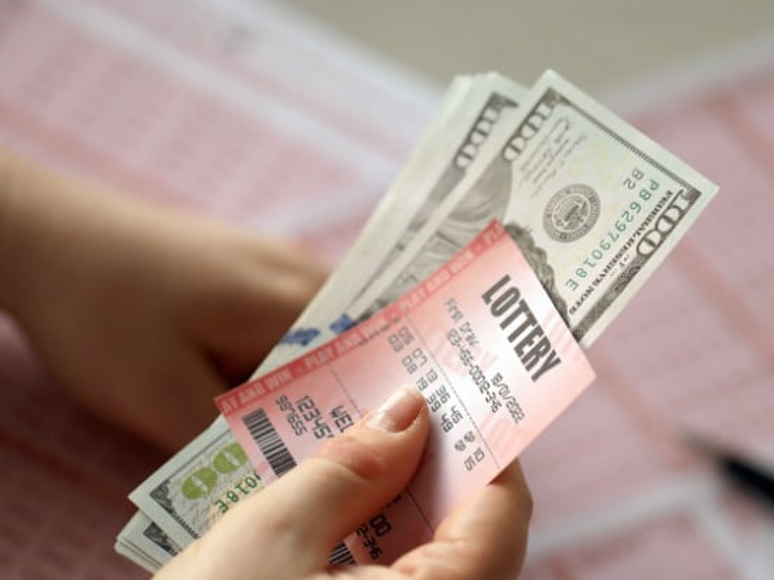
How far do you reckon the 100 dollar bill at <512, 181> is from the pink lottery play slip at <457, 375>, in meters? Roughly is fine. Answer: 0.06m
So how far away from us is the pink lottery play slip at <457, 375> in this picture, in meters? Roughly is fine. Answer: 0.40m
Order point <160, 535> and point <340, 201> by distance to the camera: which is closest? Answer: Point <160, 535>
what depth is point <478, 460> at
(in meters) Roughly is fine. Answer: 0.40m
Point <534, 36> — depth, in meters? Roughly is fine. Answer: 0.63m
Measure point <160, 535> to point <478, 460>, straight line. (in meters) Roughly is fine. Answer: 0.08m
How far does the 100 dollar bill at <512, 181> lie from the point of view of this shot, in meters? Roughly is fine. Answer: 0.43m
